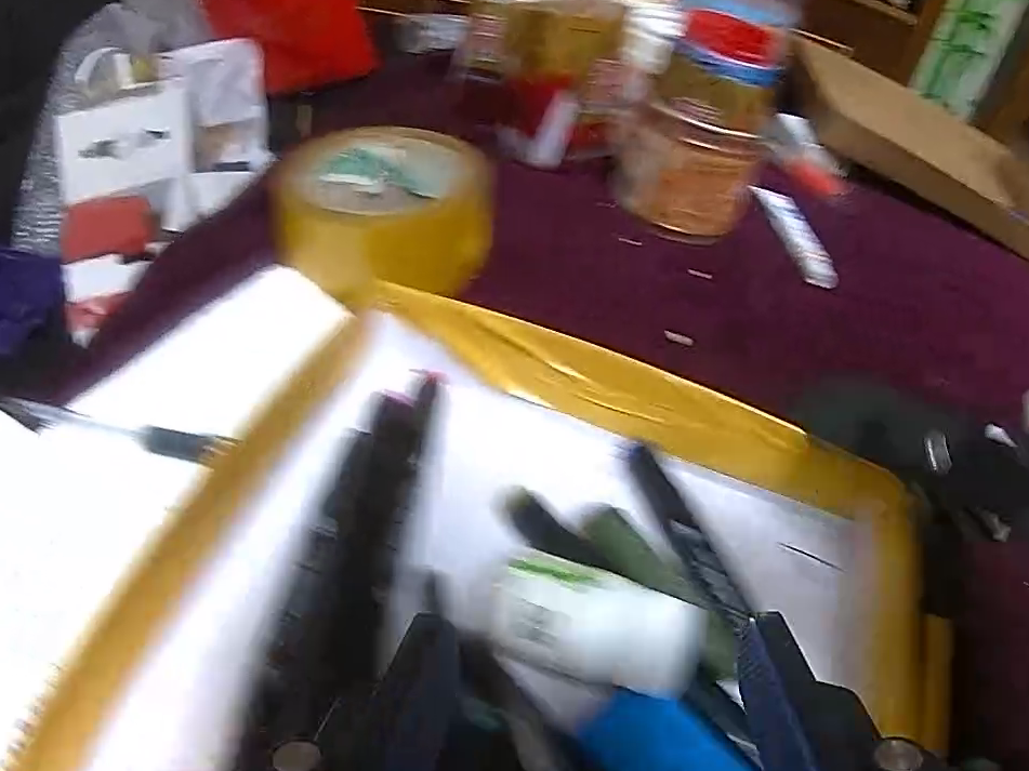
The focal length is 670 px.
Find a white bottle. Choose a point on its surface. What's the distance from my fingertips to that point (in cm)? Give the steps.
Where the fingertips would meet: pixel (596, 630), depth ≈ 13.1 cm
White bottle: pixel (561, 616), depth ≈ 18.6 cm
Ahead = object depth - fingertip depth = 18.6 - 13.1 = 5.5 cm
Right of the fingertips ≈ -1.0 cm
Down from the fingertips ≈ 1.1 cm
Straight-line distance = √(ahead² + right² + down²) = √(5.5² + (-1.0)² + 1.1²) = 5.7 cm
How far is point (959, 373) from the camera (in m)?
0.388
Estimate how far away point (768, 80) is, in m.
0.324
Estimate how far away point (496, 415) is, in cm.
26.9
